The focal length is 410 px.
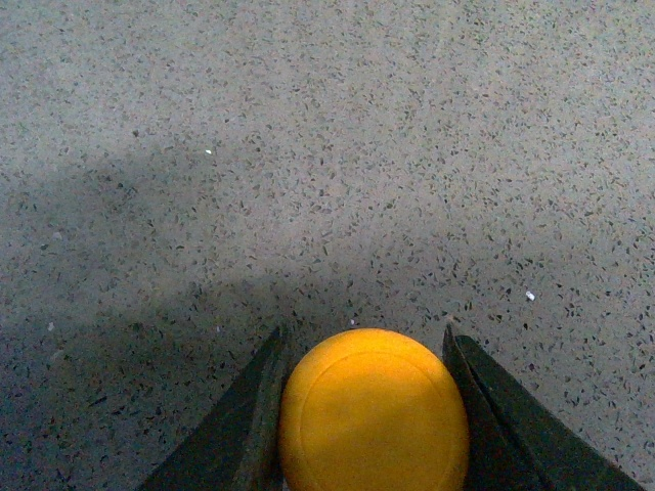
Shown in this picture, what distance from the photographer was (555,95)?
210 mm

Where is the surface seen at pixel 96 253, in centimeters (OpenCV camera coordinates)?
(-9.1, 0.1, 16.1)

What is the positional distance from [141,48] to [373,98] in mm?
123

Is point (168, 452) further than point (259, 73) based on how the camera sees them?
No

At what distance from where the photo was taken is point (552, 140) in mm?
197

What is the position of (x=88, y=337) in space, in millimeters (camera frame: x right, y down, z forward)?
(-86, 31, 147)

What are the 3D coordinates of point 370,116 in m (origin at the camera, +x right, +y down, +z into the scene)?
(0.021, -0.066, 0.197)

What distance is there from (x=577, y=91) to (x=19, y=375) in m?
0.279

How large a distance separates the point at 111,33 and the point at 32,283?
14.1 centimetres

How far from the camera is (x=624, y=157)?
193mm

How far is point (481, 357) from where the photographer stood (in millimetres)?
82

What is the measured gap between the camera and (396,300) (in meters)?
0.158

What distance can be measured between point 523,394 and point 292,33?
0.213 meters

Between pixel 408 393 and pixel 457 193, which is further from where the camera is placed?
pixel 457 193

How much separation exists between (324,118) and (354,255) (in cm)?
7.3

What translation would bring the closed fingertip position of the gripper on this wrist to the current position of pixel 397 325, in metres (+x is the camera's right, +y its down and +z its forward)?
(0.018, 0.007, 0.052)

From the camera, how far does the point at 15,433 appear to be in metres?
0.133

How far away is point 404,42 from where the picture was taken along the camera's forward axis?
22.1 cm

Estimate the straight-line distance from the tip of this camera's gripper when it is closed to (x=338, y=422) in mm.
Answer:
30

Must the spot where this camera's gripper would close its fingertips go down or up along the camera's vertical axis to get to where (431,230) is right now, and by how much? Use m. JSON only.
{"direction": "up", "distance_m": 0.030}

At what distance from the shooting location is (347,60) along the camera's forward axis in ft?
0.698

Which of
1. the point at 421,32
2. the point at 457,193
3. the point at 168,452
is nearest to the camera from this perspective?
the point at 168,452

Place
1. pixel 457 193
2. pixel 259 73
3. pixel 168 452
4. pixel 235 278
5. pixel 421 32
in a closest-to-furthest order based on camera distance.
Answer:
pixel 168 452 → pixel 235 278 → pixel 457 193 → pixel 259 73 → pixel 421 32

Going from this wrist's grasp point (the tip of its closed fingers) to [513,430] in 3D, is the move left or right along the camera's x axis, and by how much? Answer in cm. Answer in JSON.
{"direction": "right", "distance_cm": 2.1}

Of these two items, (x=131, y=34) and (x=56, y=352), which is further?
(x=131, y=34)

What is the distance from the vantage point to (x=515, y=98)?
20.8 cm

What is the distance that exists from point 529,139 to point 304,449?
184 millimetres
